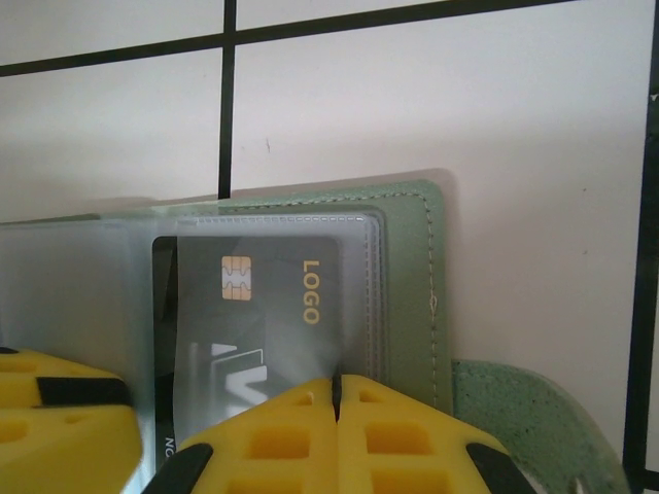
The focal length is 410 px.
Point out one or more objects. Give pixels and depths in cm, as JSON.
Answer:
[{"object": "sleeve", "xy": [269, 301], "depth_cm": 10.0}]

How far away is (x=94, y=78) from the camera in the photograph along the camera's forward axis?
128 millimetres

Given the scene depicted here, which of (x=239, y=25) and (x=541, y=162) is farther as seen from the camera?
(x=239, y=25)

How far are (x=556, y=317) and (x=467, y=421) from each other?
0.030 m

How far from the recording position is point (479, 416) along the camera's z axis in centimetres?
9.0

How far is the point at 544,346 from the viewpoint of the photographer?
0.088 meters

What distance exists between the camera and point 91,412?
0.094 meters

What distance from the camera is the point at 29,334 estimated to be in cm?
13.4

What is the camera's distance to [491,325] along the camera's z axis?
0.299ft

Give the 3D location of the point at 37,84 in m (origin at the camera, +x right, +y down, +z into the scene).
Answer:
(-0.098, -0.056, 0.136)

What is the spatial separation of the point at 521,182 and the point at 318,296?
0.052 metres

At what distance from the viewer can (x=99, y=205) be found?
128 millimetres

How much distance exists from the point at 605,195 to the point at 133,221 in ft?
0.387

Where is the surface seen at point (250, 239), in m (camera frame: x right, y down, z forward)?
(-0.019, -0.003, 0.101)

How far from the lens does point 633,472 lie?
0.083 m

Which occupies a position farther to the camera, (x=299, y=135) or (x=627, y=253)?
(x=299, y=135)

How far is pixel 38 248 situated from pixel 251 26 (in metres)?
0.096
